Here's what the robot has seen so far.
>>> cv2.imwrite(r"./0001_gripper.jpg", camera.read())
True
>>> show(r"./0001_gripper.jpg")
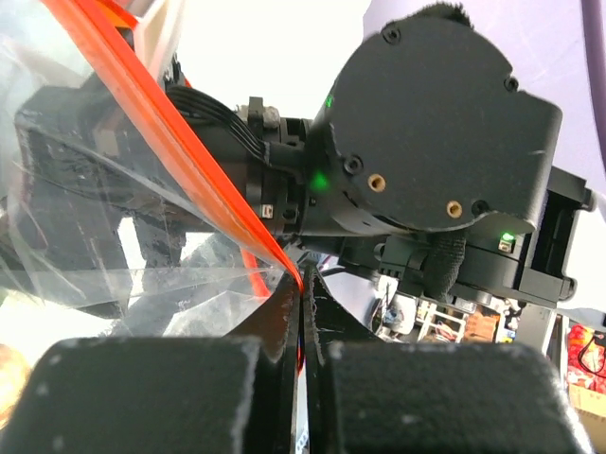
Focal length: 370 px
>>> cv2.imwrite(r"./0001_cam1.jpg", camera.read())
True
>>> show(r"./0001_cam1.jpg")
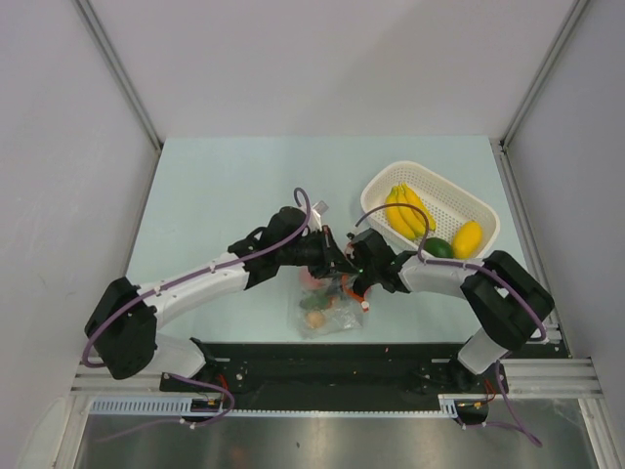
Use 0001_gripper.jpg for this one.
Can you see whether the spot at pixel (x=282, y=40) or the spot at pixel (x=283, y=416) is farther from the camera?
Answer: The spot at pixel (x=282, y=40).
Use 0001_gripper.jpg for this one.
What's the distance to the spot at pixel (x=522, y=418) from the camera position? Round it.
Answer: 3 cm.
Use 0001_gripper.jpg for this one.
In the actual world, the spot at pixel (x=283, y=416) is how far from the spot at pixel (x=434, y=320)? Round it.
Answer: 452 cm.
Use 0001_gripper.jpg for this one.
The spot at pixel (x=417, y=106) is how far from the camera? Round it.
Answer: 11 cm.
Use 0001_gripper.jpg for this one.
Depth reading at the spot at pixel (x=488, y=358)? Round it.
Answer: 3 cm.
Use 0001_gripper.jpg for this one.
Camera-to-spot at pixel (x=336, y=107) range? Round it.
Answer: 11 cm.
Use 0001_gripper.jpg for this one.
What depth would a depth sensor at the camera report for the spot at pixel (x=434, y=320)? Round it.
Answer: 422 cm.
